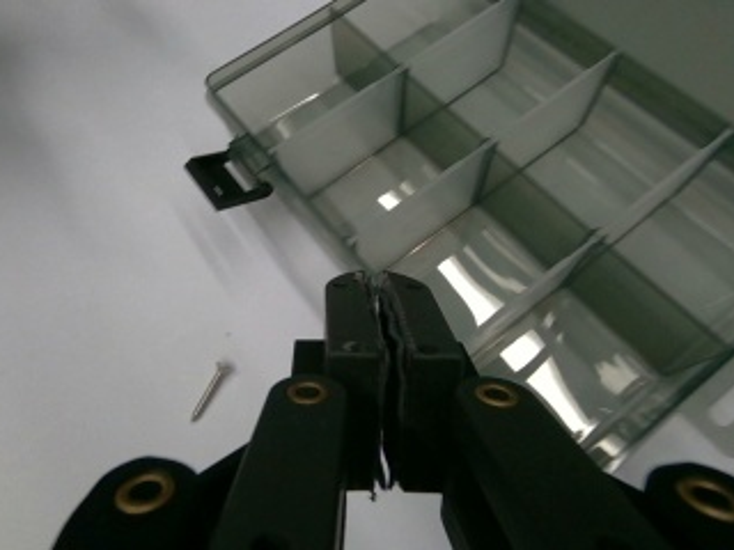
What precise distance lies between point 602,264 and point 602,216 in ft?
0.160

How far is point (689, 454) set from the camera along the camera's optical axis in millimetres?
176

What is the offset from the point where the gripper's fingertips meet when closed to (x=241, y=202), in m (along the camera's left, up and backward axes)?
(0.046, 0.034, -0.074)

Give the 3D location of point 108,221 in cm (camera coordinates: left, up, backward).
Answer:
(12.0, 2.5, -22.1)

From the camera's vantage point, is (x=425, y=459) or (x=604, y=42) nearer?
(x=425, y=459)

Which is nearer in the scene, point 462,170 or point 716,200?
point 462,170

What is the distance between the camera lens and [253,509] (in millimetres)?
47

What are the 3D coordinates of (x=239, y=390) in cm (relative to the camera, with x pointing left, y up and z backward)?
(4.9, -4.4, -18.8)

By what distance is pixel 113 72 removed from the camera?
25.8cm

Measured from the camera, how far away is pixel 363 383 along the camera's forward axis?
2.82 inches

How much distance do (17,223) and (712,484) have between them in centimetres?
26.7

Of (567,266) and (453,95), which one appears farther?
(453,95)

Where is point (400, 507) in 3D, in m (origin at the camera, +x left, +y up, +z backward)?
(-0.011, -0.079, -0.170)

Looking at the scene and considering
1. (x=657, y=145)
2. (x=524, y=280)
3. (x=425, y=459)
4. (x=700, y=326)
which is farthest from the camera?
(x=657, y=145)

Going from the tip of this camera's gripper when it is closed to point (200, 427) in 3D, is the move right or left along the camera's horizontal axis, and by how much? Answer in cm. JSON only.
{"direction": "left", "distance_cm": 6.1}

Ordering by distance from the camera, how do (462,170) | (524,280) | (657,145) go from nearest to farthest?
1. (462,170)
2. (524,280)
3. (657,145)

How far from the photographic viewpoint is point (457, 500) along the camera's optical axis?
2.77 inches

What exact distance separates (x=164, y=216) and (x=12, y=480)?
12.1cm

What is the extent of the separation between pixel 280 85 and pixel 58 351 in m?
0.150

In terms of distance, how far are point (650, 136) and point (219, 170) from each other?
7.18 inches

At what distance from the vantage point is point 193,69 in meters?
0.255

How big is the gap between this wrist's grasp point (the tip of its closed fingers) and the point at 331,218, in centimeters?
10.8

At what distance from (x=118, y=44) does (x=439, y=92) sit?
182 mm

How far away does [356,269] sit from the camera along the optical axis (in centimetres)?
17.5

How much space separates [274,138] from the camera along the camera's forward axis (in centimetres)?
23.2

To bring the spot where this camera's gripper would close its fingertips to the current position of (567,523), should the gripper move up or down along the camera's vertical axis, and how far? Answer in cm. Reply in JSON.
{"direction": "down", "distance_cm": 1.7}

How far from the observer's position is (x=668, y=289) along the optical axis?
19.8 cm
